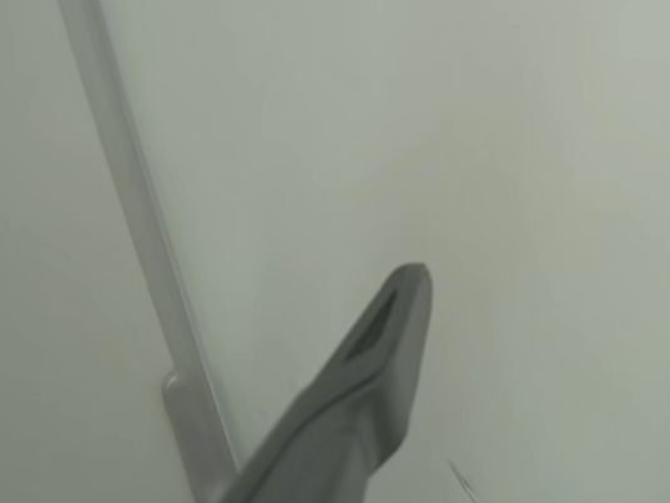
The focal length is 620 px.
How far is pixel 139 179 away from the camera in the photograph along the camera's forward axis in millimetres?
700

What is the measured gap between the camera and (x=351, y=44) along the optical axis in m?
0.46

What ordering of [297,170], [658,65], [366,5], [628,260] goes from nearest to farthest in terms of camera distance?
[658,65], [628,260], [366,5], [297,170]

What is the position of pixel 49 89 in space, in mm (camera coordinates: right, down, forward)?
(-246, -145, 646)

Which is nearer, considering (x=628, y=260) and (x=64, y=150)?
(x=628, y=260)

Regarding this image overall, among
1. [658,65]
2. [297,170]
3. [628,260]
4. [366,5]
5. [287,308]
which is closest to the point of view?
[658,65]

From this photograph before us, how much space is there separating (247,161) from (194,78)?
3.48 inches

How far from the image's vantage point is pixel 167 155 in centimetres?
66.9

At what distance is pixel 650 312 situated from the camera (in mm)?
350

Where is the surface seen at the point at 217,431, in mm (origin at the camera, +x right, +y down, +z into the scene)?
(-123, 198, 747)

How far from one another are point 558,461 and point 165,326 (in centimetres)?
44.2

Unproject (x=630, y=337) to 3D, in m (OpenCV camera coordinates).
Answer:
(0.184, 0.055, 0.365)

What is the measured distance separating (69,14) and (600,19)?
0.51 metres

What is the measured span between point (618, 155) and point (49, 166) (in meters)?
0.52

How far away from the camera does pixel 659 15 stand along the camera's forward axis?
0.29m

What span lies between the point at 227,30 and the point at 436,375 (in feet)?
1.07

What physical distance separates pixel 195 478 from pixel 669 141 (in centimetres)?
62.0

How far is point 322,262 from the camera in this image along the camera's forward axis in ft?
1.83

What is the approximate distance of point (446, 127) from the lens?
419 mm

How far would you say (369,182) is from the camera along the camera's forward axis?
0.49 metres

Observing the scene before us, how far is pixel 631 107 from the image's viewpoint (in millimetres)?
320

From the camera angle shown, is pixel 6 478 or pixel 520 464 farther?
pixel 6 478
